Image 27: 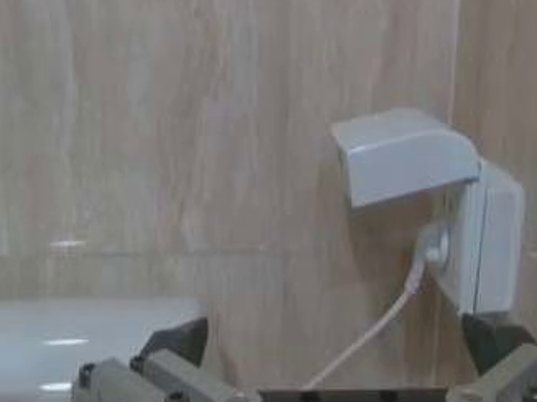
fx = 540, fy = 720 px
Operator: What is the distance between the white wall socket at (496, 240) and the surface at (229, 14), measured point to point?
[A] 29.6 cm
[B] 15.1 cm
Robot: [A]
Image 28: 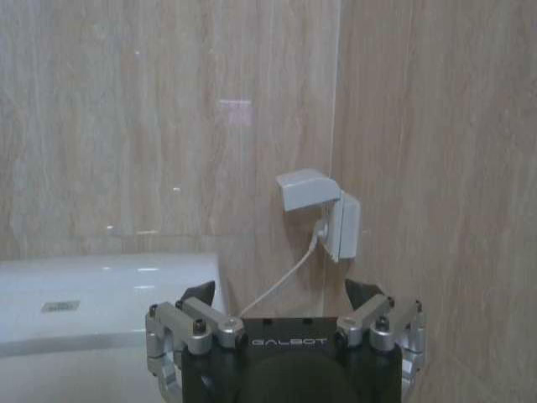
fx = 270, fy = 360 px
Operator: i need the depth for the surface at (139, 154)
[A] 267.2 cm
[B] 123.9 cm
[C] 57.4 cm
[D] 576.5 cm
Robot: [C]
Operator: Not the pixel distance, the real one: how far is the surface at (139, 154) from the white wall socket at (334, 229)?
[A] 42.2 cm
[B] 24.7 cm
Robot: [A]
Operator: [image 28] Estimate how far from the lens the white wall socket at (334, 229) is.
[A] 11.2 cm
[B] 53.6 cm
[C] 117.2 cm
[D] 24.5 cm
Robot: [B]
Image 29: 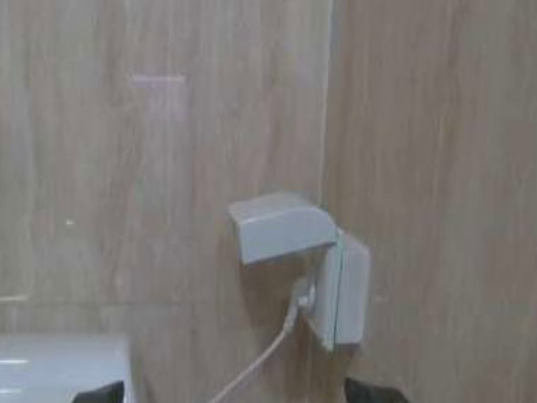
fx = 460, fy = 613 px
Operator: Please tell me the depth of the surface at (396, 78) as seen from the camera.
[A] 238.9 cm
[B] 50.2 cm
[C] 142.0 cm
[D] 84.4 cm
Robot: [B]
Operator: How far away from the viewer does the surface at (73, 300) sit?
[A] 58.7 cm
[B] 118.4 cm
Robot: [A]
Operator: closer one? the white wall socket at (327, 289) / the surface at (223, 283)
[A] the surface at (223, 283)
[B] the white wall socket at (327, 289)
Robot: [B]
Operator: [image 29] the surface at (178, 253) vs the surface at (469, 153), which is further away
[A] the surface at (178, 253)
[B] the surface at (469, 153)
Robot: [A]
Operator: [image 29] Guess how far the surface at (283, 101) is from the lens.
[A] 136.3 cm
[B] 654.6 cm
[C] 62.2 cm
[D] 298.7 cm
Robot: [C]
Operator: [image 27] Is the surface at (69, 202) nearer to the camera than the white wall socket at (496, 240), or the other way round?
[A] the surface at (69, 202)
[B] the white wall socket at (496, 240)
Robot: [B]
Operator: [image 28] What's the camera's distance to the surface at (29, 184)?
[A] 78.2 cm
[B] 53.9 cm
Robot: [B]
